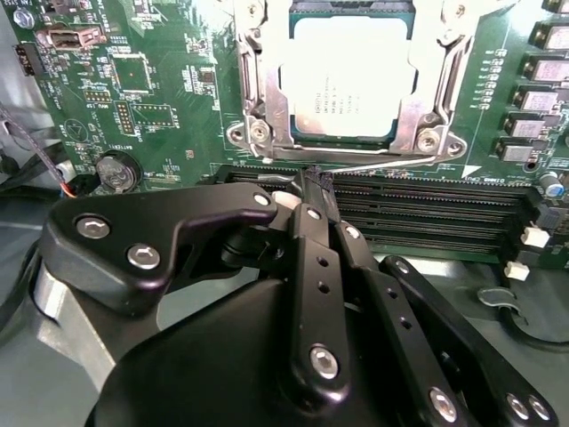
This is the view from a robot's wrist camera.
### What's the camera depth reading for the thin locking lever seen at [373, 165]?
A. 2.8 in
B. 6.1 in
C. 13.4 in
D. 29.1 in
B

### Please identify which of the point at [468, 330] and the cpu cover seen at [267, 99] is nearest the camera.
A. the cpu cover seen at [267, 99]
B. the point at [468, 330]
B

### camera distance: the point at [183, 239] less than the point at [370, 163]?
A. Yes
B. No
A

